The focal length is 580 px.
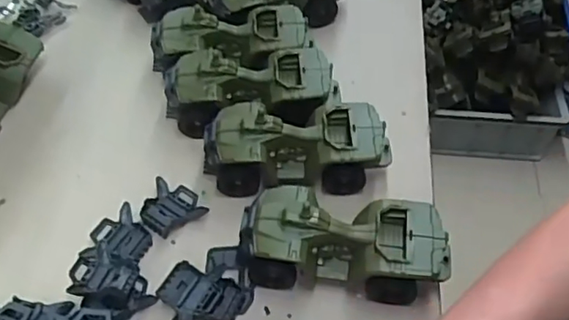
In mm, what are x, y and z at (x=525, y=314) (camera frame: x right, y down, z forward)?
(142, 91, 339)

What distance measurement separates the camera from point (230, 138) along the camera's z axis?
1.911 feet

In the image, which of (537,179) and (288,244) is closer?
(288,244)

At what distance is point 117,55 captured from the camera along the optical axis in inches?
29.39

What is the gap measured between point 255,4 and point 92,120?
0.797ft

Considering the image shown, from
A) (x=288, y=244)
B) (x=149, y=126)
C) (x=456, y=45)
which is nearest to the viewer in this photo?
(x=288, y=244)

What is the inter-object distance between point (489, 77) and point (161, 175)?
3.273 feet

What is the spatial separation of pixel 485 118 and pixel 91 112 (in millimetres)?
1014

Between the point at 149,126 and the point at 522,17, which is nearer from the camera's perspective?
the point at 149,126

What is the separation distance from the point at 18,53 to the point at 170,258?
12.22 inches

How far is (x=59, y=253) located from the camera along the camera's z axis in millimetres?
580

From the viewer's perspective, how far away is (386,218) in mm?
547

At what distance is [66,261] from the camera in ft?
1.88

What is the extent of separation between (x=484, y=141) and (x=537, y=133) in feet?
0.43

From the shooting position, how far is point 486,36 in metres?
1.36

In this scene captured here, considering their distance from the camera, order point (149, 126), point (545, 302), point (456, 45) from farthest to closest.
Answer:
point (456, 45), point (149, 126), point (545, 302)

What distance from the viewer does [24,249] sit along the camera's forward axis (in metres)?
0.58

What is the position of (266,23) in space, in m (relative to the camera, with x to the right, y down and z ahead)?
(-0.022, -0.167, 0.705)

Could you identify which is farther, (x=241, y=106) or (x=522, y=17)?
(x=522, y=17)

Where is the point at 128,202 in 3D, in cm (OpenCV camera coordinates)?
(-16.1, 4.4, 59.9)

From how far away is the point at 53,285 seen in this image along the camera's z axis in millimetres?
557

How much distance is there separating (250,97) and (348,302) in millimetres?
249

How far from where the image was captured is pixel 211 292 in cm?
53.3
